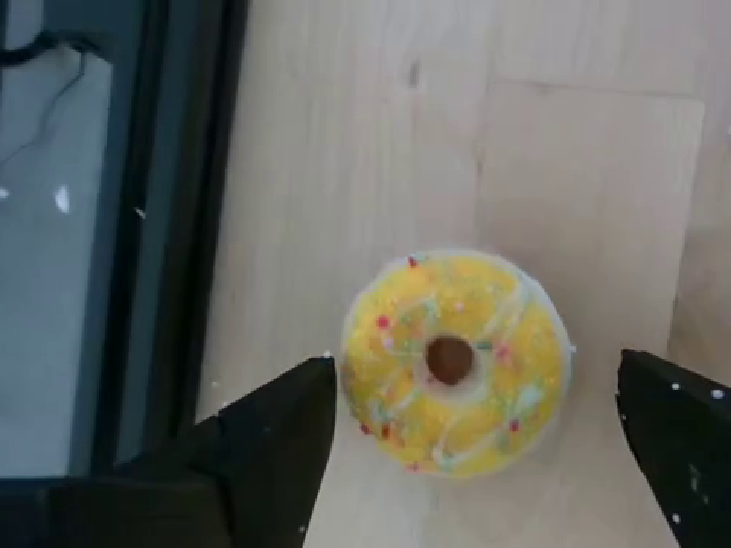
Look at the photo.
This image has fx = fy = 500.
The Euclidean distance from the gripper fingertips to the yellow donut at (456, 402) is 1 centimetre.
